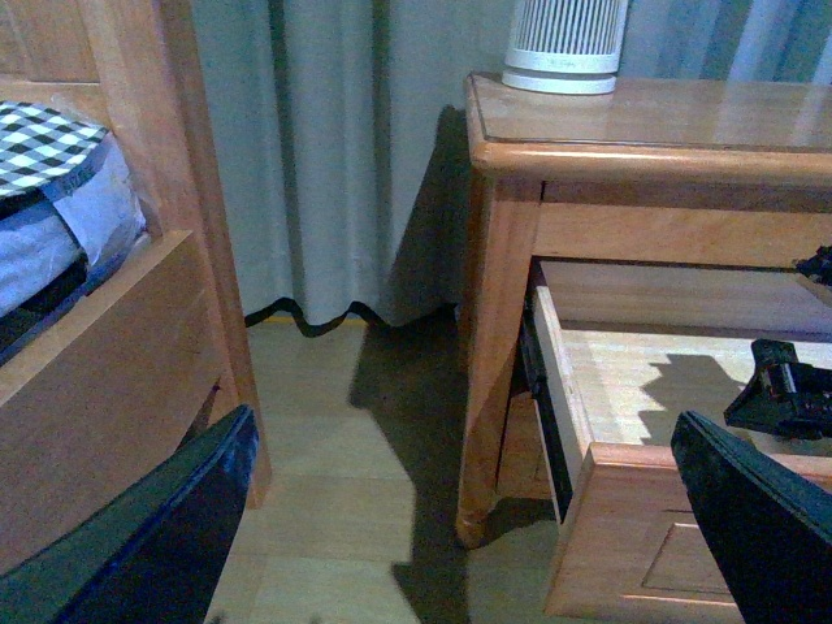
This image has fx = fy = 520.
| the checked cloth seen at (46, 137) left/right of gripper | left |
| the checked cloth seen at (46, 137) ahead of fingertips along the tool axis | 31.6 cm |
